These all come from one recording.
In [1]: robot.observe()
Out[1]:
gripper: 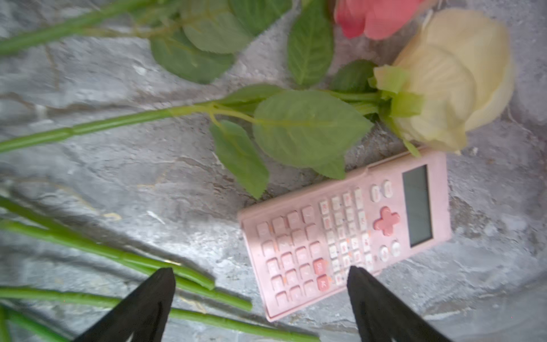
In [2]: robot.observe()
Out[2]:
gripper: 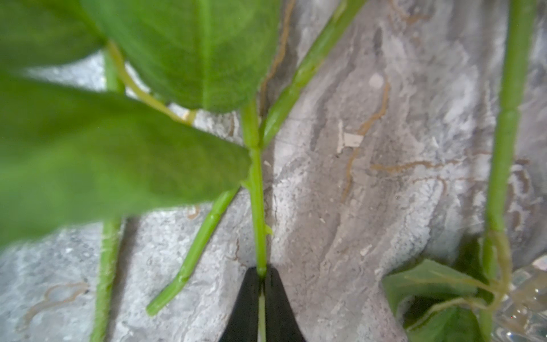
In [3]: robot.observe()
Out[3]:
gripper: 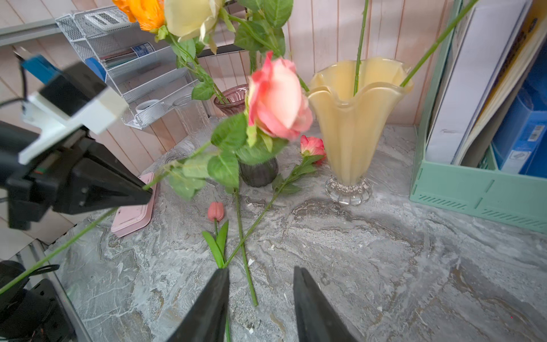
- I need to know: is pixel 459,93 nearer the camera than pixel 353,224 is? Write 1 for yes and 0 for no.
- 1
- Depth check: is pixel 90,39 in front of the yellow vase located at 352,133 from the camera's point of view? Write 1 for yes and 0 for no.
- 0
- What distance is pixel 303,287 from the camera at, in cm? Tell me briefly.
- Around 7.8 cm.
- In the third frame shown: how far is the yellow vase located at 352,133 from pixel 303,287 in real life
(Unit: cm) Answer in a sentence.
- My estimate is 25.5 cm.
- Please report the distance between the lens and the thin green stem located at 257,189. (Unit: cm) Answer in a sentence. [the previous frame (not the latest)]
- Its depth is about 7.5 cm.
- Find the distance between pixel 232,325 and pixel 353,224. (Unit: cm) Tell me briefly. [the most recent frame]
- Approximately 25.9 cm.
